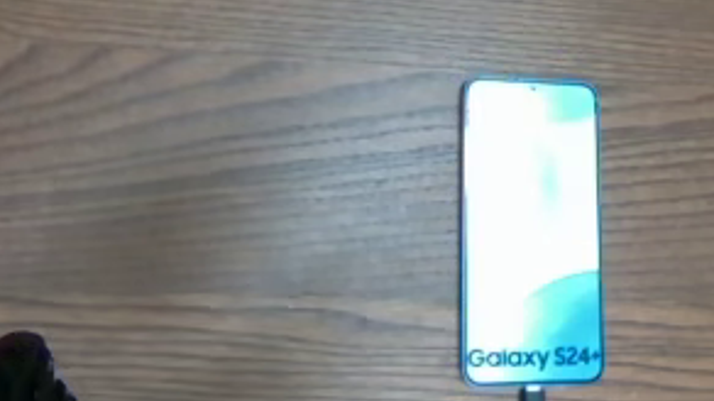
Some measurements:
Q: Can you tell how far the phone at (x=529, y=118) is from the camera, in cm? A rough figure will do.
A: 43 cm
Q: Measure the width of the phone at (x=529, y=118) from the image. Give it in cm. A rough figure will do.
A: 7 cm
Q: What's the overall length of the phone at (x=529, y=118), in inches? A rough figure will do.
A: 6 in
